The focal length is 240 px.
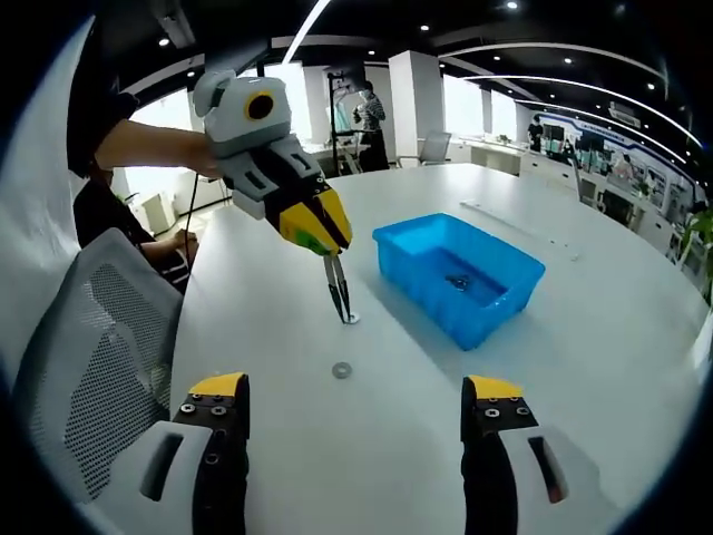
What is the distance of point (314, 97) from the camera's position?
342.7cm

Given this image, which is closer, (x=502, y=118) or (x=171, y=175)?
(x=171, y=175)

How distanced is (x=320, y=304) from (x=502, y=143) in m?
5.337

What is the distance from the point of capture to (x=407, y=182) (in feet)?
2.199

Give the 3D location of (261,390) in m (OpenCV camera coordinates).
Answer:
(-0.079, 0.097, 0.165)

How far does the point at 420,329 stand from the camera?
211 mm

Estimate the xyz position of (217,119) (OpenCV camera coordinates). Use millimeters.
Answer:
(-110, -121, 133)

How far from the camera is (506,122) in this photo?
4.170 metres

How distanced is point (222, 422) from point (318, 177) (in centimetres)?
18.6

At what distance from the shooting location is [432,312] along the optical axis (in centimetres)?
21.3

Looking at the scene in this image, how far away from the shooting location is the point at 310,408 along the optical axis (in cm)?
15.3

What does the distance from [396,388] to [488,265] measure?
0.187m

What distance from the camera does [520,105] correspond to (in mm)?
3843

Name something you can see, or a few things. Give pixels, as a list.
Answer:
- tweezers (337, 285)

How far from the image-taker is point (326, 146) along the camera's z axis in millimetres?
2270

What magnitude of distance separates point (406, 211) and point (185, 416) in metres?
0.468

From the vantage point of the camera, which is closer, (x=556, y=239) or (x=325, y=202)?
(x=325, y=202)

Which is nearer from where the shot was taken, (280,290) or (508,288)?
(508,288)
